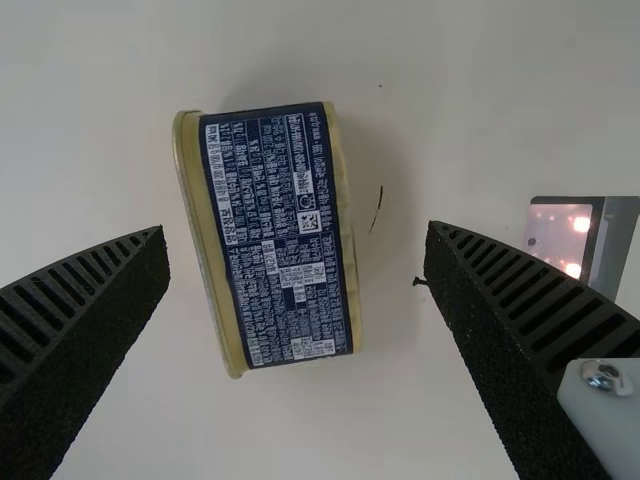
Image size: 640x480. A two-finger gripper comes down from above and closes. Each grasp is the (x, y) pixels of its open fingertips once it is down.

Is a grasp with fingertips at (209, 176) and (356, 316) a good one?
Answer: No

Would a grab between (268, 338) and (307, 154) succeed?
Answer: No

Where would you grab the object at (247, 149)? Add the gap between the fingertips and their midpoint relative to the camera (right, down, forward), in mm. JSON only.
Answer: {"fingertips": [[190, 240], [377, 214]], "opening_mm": 75, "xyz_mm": [-15, -5, 156]}

